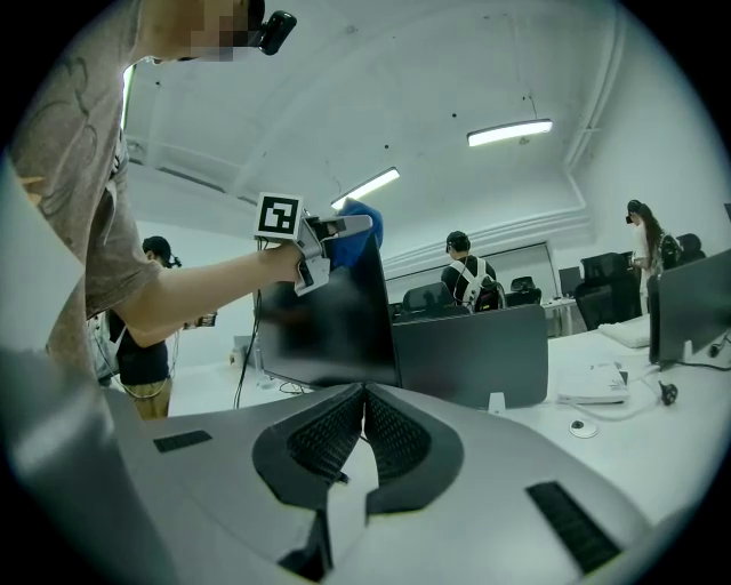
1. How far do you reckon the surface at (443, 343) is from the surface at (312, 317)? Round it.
34 cm
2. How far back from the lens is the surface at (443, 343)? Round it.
41 cm
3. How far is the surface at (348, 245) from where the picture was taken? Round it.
30 cm
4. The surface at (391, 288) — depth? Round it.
399 cm
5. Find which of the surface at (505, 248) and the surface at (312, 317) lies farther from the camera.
The surface at (505, 248)
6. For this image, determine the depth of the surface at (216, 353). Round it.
173 cm
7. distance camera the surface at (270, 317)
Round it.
56 cm
